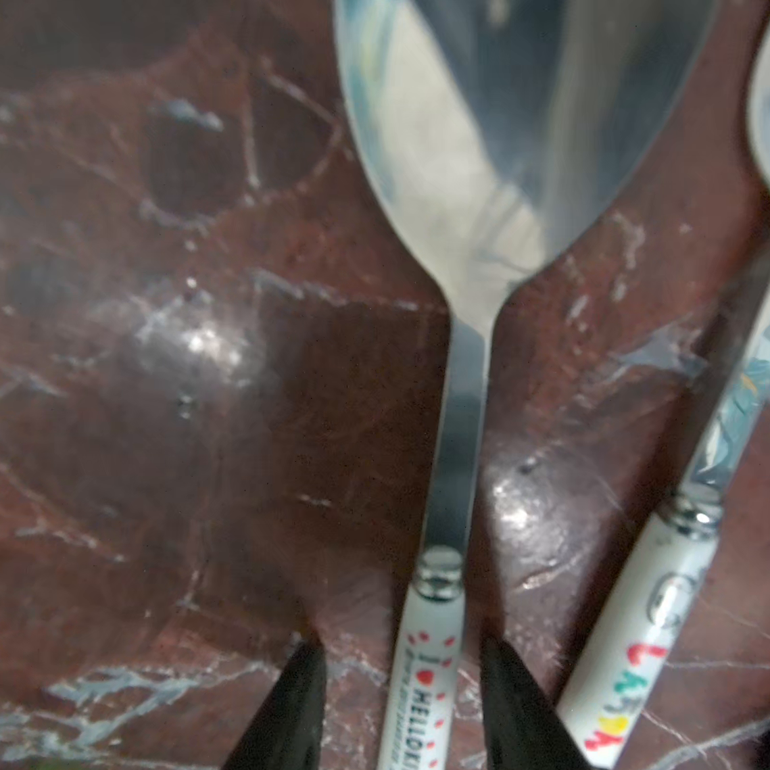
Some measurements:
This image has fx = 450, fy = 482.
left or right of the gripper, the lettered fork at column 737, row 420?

Right!

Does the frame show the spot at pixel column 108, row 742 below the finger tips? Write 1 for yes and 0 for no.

1

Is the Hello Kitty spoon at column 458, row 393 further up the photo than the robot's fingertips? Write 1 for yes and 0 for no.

1

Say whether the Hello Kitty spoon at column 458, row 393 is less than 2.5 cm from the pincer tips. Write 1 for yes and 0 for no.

0

